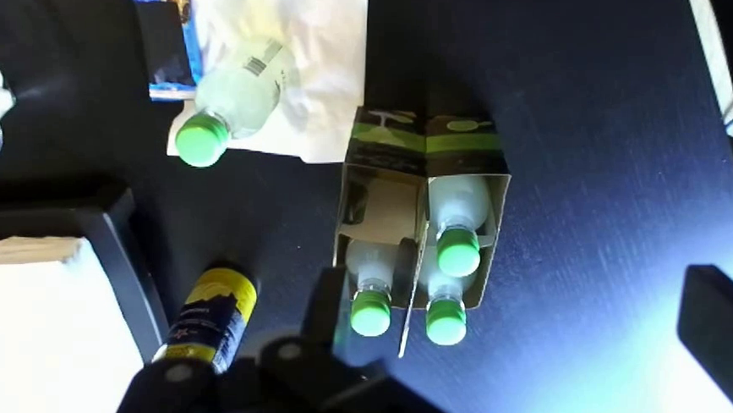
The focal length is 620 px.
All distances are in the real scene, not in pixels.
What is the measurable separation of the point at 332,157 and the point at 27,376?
32.5cm

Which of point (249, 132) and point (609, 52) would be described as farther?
point (609, 52)

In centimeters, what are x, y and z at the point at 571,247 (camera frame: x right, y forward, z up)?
(18.6, 55.0, -3.7)

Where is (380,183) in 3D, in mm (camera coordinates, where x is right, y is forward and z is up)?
(10, 417, 16)

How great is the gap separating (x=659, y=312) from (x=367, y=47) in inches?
14.56

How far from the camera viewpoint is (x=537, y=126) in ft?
1.641

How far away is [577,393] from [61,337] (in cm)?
49.2

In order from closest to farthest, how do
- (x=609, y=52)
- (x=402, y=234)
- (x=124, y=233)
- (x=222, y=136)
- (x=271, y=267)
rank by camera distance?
(x=222, y=136) → (x=402, y=234) → (x=609, y=52) → (x=124, y=233) → (x=271, y=267)

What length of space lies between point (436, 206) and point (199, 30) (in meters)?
0.228

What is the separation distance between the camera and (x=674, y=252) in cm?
54.4

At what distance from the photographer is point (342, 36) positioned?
18.79 inches

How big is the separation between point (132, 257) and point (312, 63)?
234 mm

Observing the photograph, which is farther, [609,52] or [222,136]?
[609,52]

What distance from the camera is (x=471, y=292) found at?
0.449 m

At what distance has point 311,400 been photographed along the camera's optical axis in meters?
0.100

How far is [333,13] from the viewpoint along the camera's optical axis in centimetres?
47.0

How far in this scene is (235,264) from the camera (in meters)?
0.592

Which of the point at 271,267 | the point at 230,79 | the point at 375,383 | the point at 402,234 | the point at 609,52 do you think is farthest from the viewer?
the point at 271,267

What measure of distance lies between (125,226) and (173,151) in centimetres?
9.4

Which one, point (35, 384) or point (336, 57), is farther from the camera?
point (35, 384)

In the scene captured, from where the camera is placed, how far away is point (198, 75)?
0.492 meters

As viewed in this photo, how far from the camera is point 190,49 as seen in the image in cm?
48.2

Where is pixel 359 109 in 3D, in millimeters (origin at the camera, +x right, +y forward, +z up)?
(-5, 498, 77)
